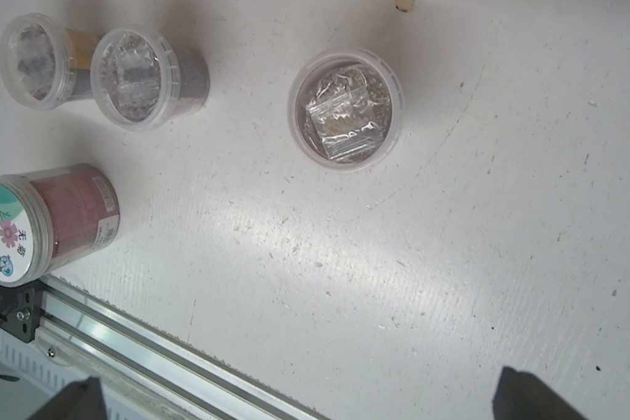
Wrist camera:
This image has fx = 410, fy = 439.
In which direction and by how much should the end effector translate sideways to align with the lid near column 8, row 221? 20.6 cm to the left
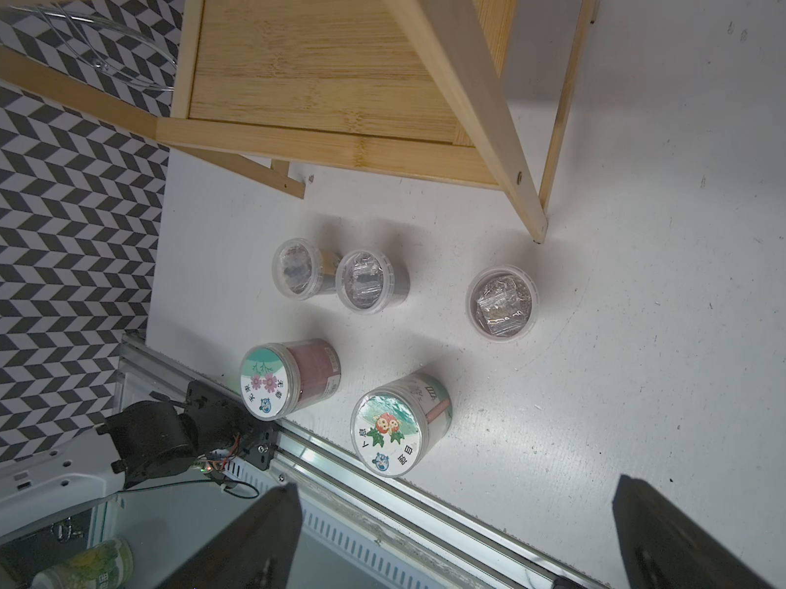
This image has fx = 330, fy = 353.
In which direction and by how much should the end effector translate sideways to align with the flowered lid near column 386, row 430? 5.2 cm to the left
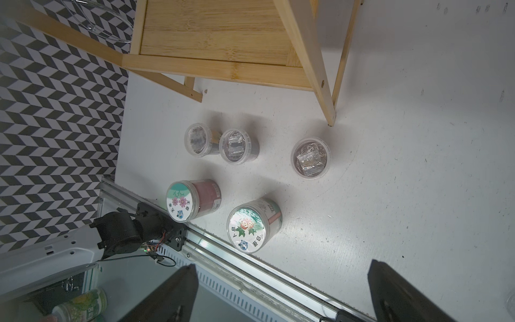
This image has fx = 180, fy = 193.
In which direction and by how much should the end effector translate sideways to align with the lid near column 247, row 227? 4.5 cm to the left
